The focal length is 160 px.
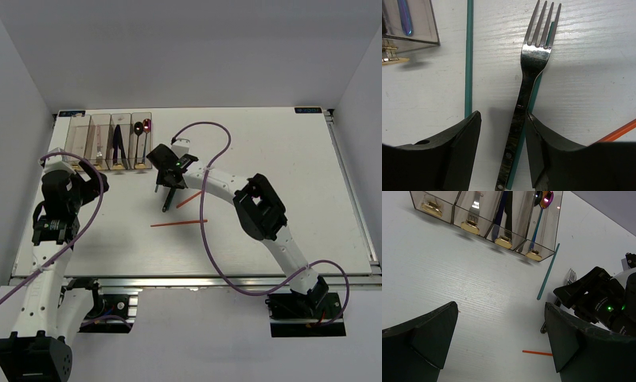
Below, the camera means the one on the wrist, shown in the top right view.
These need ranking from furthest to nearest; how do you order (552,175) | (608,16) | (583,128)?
1. (583,128)
2. (608,16)
3. (552,175)

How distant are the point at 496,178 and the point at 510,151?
46 millimetres

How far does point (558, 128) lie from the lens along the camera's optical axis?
0.531 ft

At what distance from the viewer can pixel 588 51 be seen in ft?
0.463

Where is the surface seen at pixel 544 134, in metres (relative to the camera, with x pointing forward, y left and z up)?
(0.089, -0.021, -0.021)

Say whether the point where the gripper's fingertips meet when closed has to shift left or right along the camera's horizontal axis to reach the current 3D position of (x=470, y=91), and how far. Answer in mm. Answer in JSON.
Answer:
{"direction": "left", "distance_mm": 36}

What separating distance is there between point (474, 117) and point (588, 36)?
0.401 feet

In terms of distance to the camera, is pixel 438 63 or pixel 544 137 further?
pixel 438 63

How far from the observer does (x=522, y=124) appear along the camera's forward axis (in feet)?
0.534

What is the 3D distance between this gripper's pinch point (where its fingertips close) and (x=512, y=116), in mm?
22

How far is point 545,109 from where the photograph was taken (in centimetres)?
16.0

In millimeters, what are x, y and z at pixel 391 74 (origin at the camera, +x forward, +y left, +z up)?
(187, 143, 29)

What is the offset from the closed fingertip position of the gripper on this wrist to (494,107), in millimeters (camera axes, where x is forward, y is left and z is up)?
(21, 9, 6)

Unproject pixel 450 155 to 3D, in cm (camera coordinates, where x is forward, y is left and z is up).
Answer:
(7.3, 2.8, -2.7)

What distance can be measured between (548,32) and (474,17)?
0.075 metres

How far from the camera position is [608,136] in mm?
153

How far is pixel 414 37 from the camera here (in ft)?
0.553

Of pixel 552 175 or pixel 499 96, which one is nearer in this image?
pixel 552 175

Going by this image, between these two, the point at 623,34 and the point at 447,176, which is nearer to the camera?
the point at 447,176

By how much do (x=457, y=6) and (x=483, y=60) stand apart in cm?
5.9

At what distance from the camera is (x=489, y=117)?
0.571ft

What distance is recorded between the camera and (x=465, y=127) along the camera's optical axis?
0.100 meters

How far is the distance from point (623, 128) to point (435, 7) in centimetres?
22.3

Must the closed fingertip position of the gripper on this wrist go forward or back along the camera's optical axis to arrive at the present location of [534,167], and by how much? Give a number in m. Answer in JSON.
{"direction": "back", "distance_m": 0.057}

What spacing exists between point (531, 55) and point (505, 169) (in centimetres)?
13.0

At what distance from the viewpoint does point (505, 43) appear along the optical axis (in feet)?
0.503

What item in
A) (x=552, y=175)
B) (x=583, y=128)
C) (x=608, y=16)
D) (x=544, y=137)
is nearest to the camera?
(x=552, y=175)
